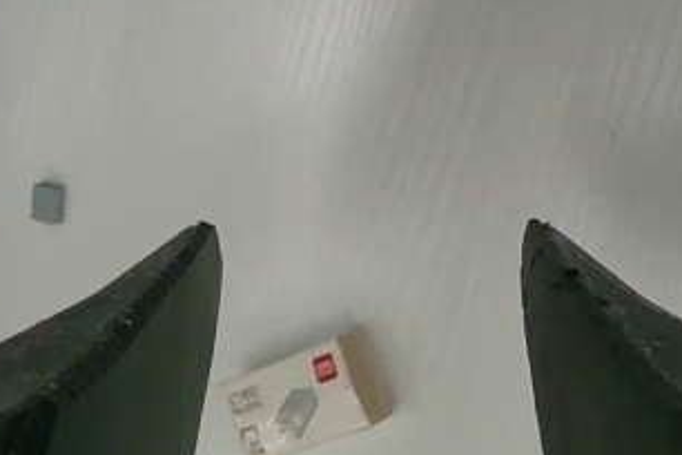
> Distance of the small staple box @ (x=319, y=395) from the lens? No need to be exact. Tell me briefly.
28cm or so.
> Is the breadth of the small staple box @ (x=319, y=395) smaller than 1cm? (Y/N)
N
